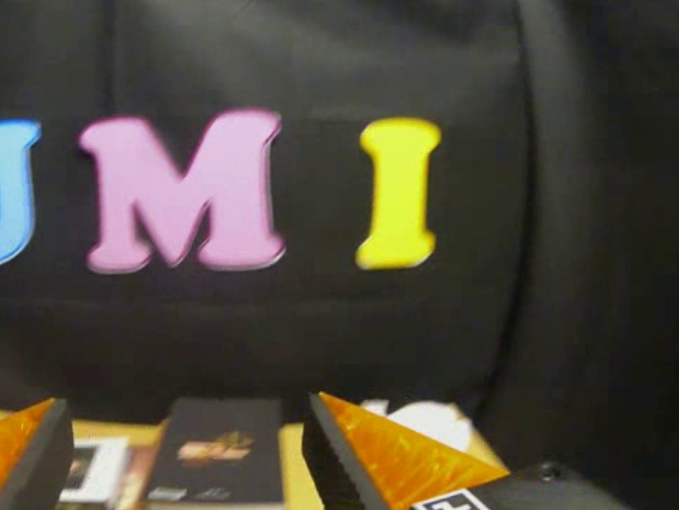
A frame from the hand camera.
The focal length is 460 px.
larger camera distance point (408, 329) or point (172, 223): Point (408, 329).
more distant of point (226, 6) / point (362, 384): Point (362, 384).
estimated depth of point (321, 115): 848 mm.
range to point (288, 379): 917 mm.
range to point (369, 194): 902 mm.
